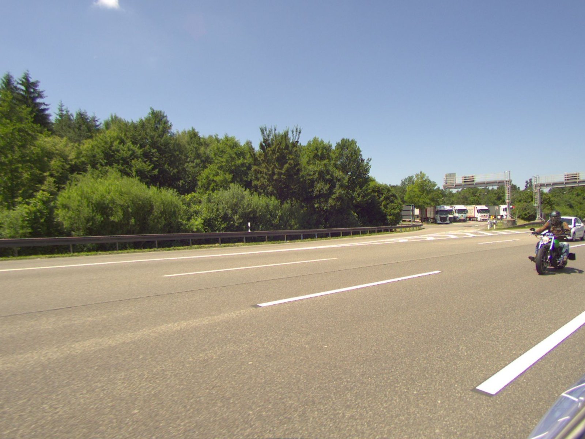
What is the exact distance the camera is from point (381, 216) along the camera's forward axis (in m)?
51.3

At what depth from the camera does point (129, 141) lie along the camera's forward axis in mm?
38559

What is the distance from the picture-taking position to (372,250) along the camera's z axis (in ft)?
51.6

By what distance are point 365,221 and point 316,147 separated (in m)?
12.8

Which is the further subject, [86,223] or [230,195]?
[230,195]

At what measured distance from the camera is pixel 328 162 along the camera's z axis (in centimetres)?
3963

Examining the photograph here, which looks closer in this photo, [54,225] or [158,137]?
[54,225]

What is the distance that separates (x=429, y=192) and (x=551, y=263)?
72351 millimetres

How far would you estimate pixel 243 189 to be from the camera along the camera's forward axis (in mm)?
31096

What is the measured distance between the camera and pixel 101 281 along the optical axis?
786cm

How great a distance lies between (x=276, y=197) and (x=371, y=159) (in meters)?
17.7

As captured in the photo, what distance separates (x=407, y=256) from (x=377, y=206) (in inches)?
1506

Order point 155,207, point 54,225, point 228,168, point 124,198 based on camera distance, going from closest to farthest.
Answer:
point 54,225, point 124,198, point 155,207, point 228,168

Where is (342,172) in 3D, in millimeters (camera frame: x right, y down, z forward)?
(6258, -5713, 45954)

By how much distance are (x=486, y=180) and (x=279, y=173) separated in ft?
116

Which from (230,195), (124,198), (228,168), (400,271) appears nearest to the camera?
(400,271)

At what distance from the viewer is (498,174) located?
5215 cm

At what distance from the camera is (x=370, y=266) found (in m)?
10.4

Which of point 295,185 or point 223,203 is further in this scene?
point 295,185

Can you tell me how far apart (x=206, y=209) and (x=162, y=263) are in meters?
17.8

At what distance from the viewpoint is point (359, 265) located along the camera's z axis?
1066 cm

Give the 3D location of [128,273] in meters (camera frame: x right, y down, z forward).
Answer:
(-4.17, 1.31, 9.12)

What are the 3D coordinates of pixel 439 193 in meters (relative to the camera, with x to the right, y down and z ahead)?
(30.97, -5.28, 77.56)
